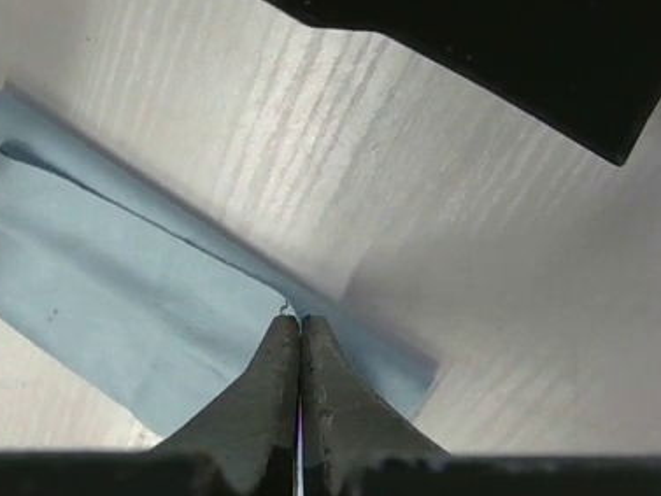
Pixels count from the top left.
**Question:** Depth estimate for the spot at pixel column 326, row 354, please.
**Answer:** roughly 11.6cm

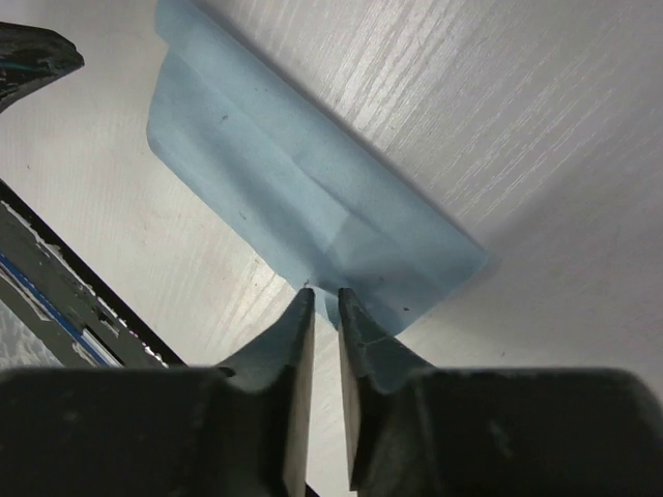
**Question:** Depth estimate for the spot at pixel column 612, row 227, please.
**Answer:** roughly 10.3cm

